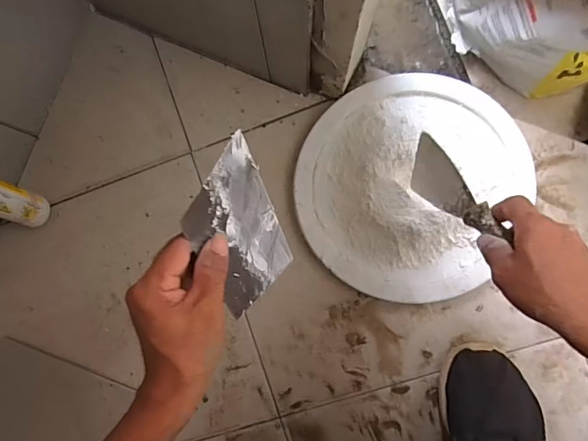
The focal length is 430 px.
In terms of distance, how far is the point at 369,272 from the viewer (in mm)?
607

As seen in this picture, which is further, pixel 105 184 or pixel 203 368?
pixel 105 184

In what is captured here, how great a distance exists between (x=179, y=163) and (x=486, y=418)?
521mm

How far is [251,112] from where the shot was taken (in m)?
0.64

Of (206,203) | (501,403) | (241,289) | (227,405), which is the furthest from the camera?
(227,405)

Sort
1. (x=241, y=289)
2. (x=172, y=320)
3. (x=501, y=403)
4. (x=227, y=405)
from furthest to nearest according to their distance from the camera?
(x=227, y=405) → (x=501, y=403) → (x=241, y=289) → (x=172, y=320)

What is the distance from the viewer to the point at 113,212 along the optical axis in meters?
0.65

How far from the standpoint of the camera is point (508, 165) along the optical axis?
607 millimetres

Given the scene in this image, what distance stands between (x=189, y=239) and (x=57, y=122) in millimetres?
474

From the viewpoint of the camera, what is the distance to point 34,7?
1.796 ft

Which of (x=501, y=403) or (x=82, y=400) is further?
(x=82, y=400)

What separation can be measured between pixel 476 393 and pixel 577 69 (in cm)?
41.7

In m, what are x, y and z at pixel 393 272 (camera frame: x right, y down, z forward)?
(0.130, 0.071, 0.607)

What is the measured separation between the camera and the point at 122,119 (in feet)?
2.15

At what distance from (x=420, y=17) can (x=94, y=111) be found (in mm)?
537

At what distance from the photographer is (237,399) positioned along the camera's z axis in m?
0.62

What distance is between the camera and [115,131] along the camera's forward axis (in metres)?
0.65

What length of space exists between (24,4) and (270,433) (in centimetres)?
67.9

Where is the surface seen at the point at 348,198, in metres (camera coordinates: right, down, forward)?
(0.071, -0.030, 0.606)

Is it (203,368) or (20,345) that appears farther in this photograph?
(20,345)

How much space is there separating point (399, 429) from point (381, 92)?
466mm

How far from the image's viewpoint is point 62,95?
64.7 centimetres

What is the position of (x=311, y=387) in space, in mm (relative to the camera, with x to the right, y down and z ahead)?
(22, 239, 622)
